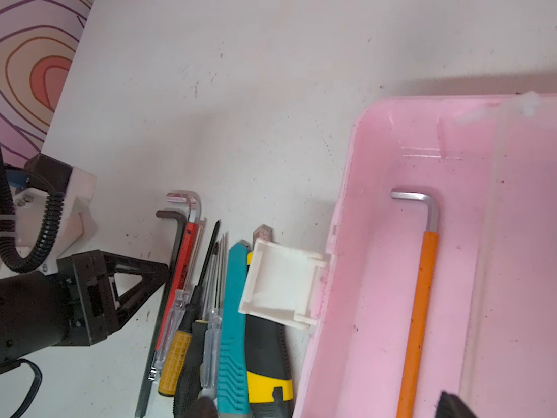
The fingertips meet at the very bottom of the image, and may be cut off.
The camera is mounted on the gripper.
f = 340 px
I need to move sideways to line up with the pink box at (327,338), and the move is 0.6 centimeters to the right.
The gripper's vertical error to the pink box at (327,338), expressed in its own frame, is 8.5 centimeters down.
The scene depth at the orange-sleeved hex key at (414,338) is 25.4 centimeters.
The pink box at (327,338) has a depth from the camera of 23.2 centimeters.
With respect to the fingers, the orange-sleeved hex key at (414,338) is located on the right.
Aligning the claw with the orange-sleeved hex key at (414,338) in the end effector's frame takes 7.2 centimeters to the right and 10.1 centimeters down.
